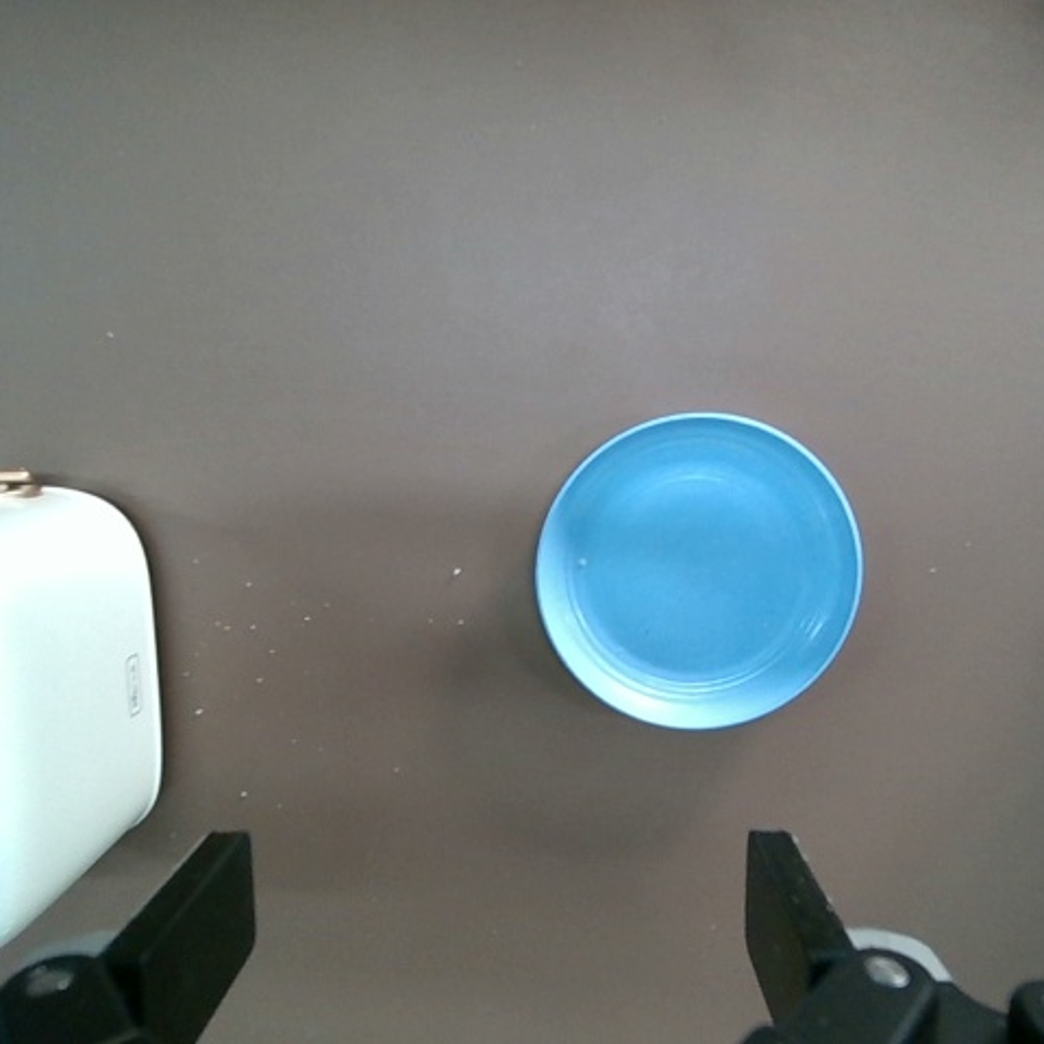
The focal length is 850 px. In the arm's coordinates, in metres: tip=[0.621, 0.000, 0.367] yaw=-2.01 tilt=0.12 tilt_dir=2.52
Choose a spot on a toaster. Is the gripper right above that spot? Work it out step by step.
Toaster: pixel (5, 631)
Going straight down, the gripper lands at: (551, 514)
Gap right in the image ≈ -0.257 m
Gap up in the image ≈ -0.028 m
Image right, in the arm's axes = (cos(yaw), sin(yaw)) = (cos(-2.01), sin(-2.01)) = (-0.425, -0.905)
Image up, in the arm's axes = (-sin(yaw), cos(yaw)) = (0.905, -0.425)
Move = gap right × image right + gap up × image up = -0.257 × (-0.425, -0.905) + (-0.028) × (0.905, -0.425) = (0.084, 0.244) m
Goal = tip + move = (0.621, 0.000) + (0.084, 0.244) = (0.705, 0.244) m
Length of the move = √(0.084² + 0.244²) = 0.258 m
Lined up (within 0.02 m)? 0.258 ≥ 0.02, so no
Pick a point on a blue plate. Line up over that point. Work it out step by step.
Blue plate: pixel (701, 544)
Going straight down, the gripper lands at: (551, 514)
Gap right in the image ≈ 0.093 m
Gap up in the image ≈ -0.024 m
Image right, in the arm's axes = (cos(yaw), sin(yaw)) = (cos(-2.01), sin(-2.01)) = (-0.425, -0.905)
Image up, in the arm's axes = (-sin(yaw), cos(yaw)) = (0.905, -0.425)
Move = gap right × image right + gap up × image up = 0.093 × (-0.425, -0.905) + (-0.024) × (0.905, -0.425) = (-0.061, -0.074) m
Goal = tip + move = (0.621, 0.000) + (-0.061, -0.074) = (0.560, -0.074) m
Length of the move = √((-0.061)² + (-0.074)²) = 0.096 m
Lined up already (within 0.02 m)? 0.096 ≥ 0.02, so no
